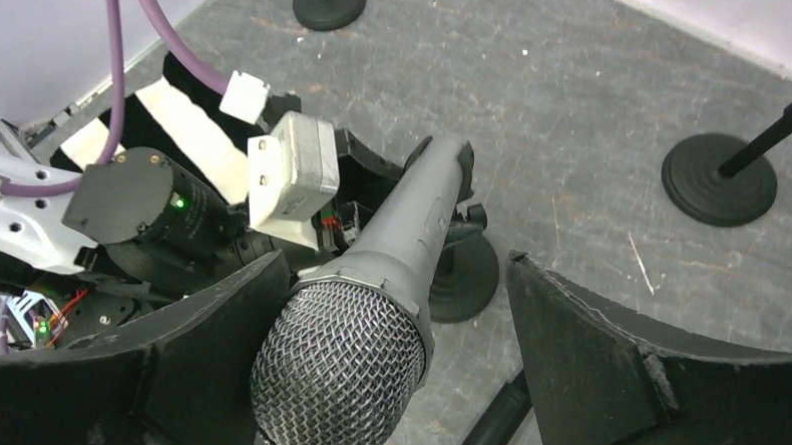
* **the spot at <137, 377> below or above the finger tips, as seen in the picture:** Below
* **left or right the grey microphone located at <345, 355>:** Left
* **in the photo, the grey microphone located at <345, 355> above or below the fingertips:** Below
